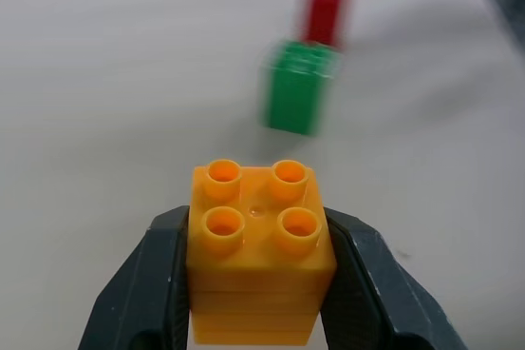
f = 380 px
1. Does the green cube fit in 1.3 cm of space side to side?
no
